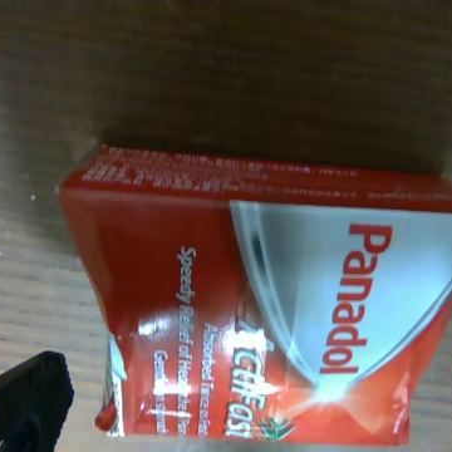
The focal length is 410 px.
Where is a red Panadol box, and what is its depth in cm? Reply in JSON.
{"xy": [279, 270], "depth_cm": 7.7}
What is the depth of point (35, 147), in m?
0.099
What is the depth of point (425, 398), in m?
0.144
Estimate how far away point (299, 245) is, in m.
0.075
